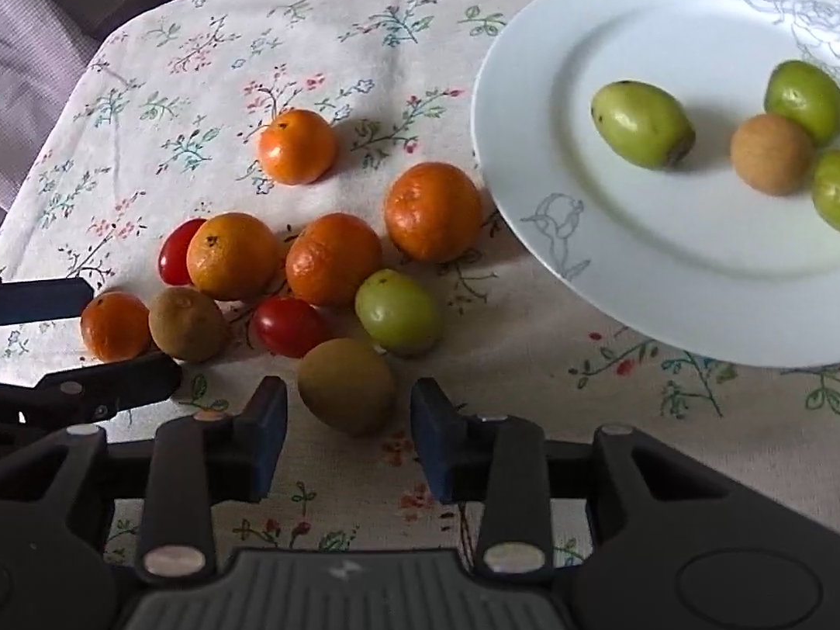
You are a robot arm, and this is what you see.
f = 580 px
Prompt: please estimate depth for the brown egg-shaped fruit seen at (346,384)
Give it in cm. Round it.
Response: around 16 centimetres

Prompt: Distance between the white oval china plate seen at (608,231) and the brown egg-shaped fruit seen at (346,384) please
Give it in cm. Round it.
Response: around 9 centimetres

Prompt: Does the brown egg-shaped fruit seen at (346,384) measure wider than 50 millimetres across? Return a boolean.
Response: false

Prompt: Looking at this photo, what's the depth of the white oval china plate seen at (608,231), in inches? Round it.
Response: around 7 inches

